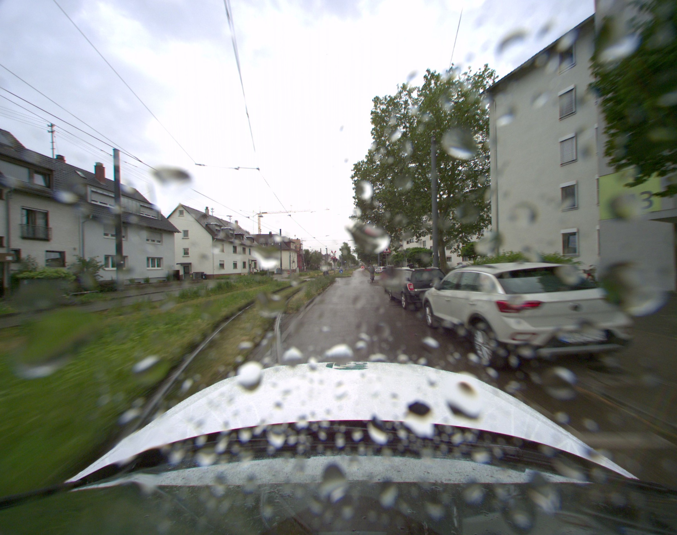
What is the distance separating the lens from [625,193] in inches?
433

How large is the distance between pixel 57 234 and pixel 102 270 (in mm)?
4139

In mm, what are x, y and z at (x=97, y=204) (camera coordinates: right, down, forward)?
(-21488, -5272, 22101)

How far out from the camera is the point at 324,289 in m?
16.6

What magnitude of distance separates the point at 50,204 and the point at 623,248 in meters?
33.9

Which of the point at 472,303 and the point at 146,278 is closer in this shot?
the point at 472,303

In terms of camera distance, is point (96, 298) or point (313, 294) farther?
point (96, 298)

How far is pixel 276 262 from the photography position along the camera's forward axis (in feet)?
235

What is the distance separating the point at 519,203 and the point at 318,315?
54.4 ft

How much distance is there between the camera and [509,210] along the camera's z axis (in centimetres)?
1764

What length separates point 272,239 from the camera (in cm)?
7524

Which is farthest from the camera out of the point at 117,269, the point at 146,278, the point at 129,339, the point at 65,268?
the point at 146,278

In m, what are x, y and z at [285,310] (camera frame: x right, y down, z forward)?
(-2.06, 1.55, 9.05)

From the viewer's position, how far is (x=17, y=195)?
16169 millimetres

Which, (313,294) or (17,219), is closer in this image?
(313,294)

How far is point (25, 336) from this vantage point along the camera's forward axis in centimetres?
620

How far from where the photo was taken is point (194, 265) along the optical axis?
3870cm

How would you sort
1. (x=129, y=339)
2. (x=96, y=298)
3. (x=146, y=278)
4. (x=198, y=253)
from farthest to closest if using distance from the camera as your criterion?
(x=198, y=253) > (x=146, y=278) > (x=96, y=298) > (x=129, y=339)

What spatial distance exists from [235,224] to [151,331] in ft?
181

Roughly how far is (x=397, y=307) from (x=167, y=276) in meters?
29.8

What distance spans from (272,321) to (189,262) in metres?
38.4

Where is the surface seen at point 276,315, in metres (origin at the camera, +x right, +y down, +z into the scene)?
(-2.14, 1.54, 8.07)

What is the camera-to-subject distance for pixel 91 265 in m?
19.2
